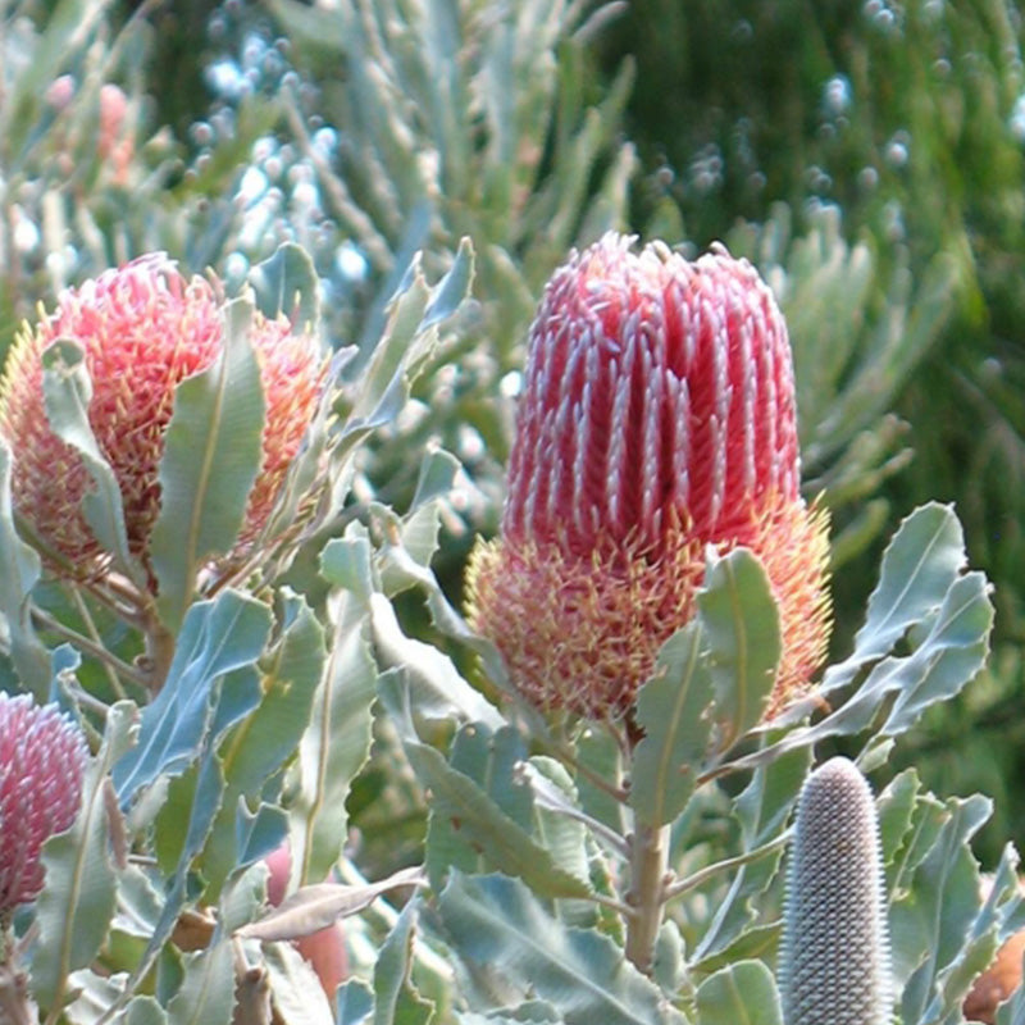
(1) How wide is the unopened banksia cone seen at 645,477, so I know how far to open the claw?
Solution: about 84 mm
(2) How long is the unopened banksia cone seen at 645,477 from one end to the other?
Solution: about 124 mm
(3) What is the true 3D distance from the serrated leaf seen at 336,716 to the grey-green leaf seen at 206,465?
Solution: about 75 mm
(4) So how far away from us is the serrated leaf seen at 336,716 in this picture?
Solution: about 781 mm
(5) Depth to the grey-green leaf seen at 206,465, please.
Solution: about 768 mm
